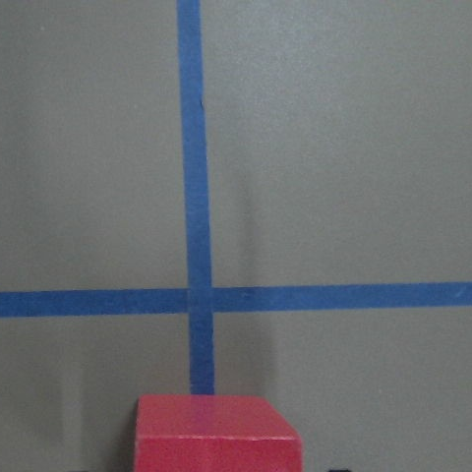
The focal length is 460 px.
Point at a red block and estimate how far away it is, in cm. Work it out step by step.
Position in the image: (187, 433)
Edges: (136, 433), (296, 433)
Apparent size = 296 - 136 = 160 px
True size ≈ 4.9 cm
Distance from the camera = focal length * true size / apparent size = 460 * 4.9 / 160 = 14.1 cm
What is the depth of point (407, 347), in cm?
18.8
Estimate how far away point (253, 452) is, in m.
0.133
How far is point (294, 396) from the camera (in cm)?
18.4
